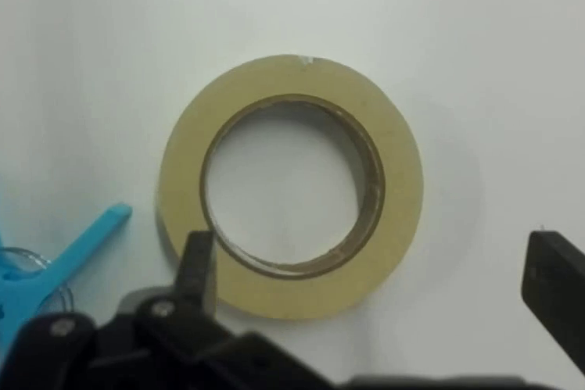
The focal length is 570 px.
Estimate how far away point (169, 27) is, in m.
0.26
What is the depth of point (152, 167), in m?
0.27
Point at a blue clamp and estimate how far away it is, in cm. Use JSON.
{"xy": [8, 296], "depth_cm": 24.7}
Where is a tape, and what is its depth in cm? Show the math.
Location: (304, 290)
Endpoints: (199, 93), (385, 278)
Span in pixels = sqrt((385 - 199)^2 + (278 - 93)^2) = 262 px
Physical span ≈ 11.5 cm
Depth = focal length * physical span / span in pixels = 570 * 11.5 / 262 = 25.0 cm
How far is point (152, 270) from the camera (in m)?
0.27
